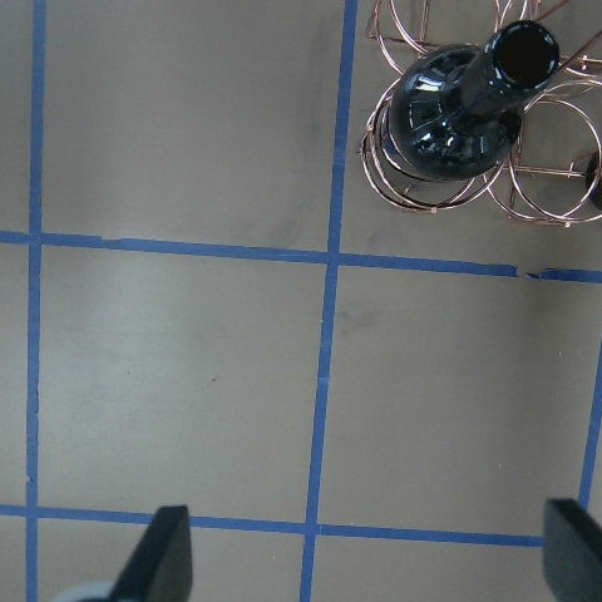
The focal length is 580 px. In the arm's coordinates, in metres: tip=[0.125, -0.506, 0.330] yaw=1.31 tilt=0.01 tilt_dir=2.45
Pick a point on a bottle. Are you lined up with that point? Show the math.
Bottle: at (458, 103)
Going straight down, the gripper lands at: (333, 338)
Offset right in the image ~ 0.055 m
Offset up in the image ~ 0.141 m
Image right, in the arm's axes = (cos(yaw), sin(yaw)) = (cos(1.31), sin(1.31)) = (0.258, 0.966)
Image up, in the arm's axes = (-sin(yaw), cos(yaw)) = (-0.966, 0.258)
Move = offset right * image right + offset up * image up = 0.055 * (0.258, 0.966) + 0.141 * (-0.966, 0.258) = (-0.122, 0.090) m
Goal = tip + move = (0.125, -0.506) + (-0.122, 0.090) = (0.003, -0.416) m
Distance to move = sqrt((-0.122)**2 + 0.090**2) = 0.152 m
Lined up (within 0.02 m)? 0.152 >= 0.02, so no
